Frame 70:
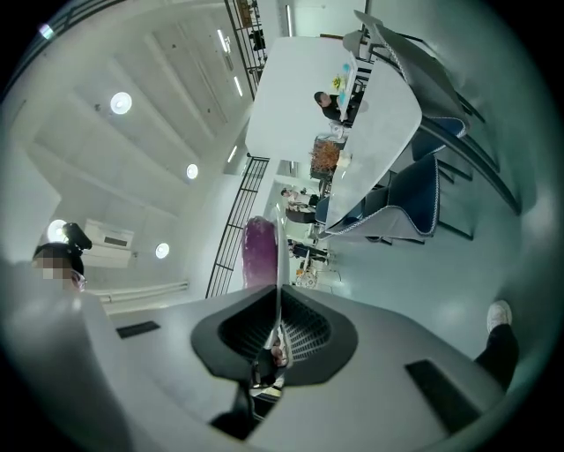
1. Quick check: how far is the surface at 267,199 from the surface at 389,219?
~4.56 meters
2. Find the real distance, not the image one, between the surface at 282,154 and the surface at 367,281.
~4.79 meters
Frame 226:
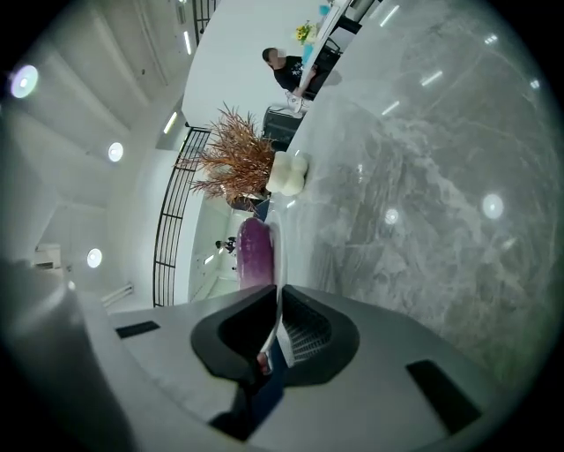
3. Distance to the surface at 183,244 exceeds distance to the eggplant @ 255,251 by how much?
~3.28 meters
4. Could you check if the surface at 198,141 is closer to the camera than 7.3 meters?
yes
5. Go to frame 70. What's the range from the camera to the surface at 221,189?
~5.11 meters
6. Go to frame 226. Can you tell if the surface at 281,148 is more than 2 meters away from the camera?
yes
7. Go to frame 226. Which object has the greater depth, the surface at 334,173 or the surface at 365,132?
the surface at 334,173
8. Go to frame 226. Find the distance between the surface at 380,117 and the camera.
~0.10 meters
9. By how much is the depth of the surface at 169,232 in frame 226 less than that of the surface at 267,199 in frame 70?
1.41 meters
